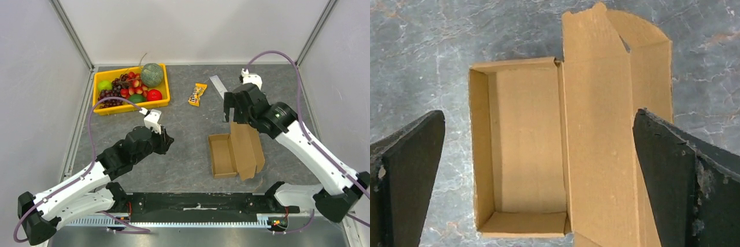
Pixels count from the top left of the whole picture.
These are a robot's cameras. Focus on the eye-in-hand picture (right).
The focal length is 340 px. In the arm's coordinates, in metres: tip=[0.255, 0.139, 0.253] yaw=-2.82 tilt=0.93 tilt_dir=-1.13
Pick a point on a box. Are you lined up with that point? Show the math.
Box: at (523, 147)
Going straight down, the gripper lands at: (568, 103)
Gap right in the image ≈ -0.058 m
Gap up in the image ≈ -0.053 m
Image right, in the arm's axes = (cos(yaw), sin(yaw)) = (cos(-2.82), sin(-2.82)) = (-0.949, -0.316)
Image up, in the arm's axes = (-sin(yaw), cos(yaw)) = (0.316, -0.949)
Move = gap right × image right + gap up × image up = -0.058 × (-0.949, -0.316) + (-0.053) × (0.316, -0.949) = (0.038, 0.069) m
Goal = tip + move = (0.255, 0.139) + (0.038, 0.069) = (0.293, 0.208) m
Distance to move = √(0.038² + 0.069²) = 0.079 m
Lined up (within 0.02 m)? 0.079 ≥ 0.02, so no
